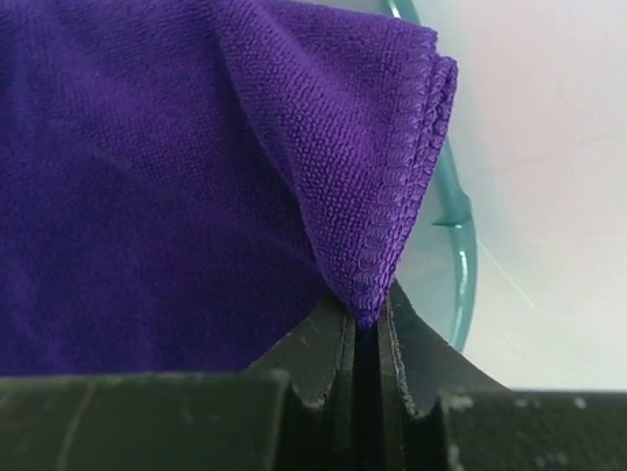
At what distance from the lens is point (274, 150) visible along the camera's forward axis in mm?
134

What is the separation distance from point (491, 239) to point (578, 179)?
0.069 metres

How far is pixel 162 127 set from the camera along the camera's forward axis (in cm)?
15.6

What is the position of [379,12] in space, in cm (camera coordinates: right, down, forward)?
(2.9, -9.9, 23.4)

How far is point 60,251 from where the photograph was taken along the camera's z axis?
16.9cm

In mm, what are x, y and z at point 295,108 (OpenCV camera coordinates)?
(-4, -29, 125)

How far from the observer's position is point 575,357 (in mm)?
305

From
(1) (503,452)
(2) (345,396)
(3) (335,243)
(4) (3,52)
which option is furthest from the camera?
(4) (3,52)

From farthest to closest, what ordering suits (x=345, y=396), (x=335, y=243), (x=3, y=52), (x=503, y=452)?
(x=3, y=52), (x=335, y=243), (x=345, y=396), (x=503, y=452)

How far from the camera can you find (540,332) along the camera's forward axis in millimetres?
312

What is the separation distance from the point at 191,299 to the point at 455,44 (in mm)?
164

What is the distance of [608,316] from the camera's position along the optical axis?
0.886 feet

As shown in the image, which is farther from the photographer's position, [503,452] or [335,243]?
[335,243]

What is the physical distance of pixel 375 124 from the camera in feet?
0.396

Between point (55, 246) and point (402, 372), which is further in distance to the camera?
point (55, 246)

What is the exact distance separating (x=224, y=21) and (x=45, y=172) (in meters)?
0.071

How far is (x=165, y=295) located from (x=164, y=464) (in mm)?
139

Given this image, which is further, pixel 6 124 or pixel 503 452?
pixel 6 124

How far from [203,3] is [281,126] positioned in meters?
0.044

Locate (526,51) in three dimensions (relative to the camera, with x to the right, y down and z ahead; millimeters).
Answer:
(90, -78, 217)

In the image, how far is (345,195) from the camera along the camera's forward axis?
0.115 metres

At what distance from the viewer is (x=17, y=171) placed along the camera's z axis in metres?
0.165

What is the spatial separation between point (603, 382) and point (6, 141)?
1.034 ft
